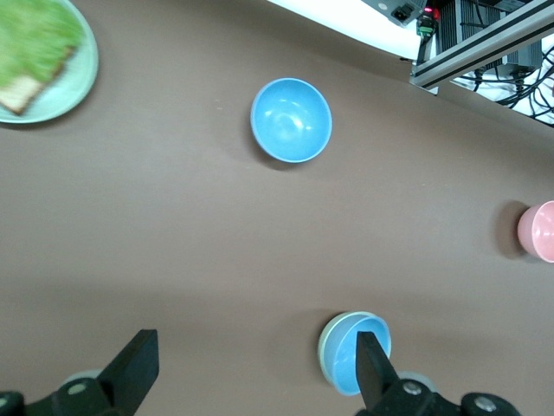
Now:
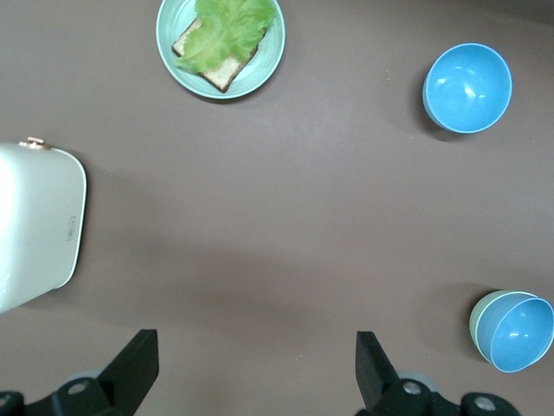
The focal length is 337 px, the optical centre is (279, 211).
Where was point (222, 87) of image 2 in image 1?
[17, 109]
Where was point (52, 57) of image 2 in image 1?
out of view
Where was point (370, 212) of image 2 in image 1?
[210, 246]
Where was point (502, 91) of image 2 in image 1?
[324, 123]
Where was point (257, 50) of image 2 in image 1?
[64, 71]
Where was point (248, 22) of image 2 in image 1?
[45, 37]
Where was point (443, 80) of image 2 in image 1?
[270, 111]
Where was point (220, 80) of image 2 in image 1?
[13, 101]
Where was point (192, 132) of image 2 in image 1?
out of view
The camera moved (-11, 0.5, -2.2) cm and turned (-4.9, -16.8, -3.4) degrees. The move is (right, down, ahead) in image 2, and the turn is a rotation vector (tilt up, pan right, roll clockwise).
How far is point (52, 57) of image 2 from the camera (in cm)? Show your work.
Match in image 1: out of view, so can't triangulate
Depth by eye ≈ 54.0 cm
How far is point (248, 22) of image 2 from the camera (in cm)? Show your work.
Match in image 1: (45, 37)
Lens distortion: small
Corrected for the turn = (45, 37) rotated by (4.9, 16.8, 3.4) degrees = (173, 16)
Shift in x = 173 − 248 = -75 px
Pixels from centre = 173 − 279 = -106 px
Depth = (focal length × move right − pixels from centre × move ahead) ÷ shift = (337 × (-11) − (-106) × (-2.2)) ÷ (-75) = (-3707 − 233.2) ÷ (-75) = -3940.2 ÷ (-75) = 52.5 cm
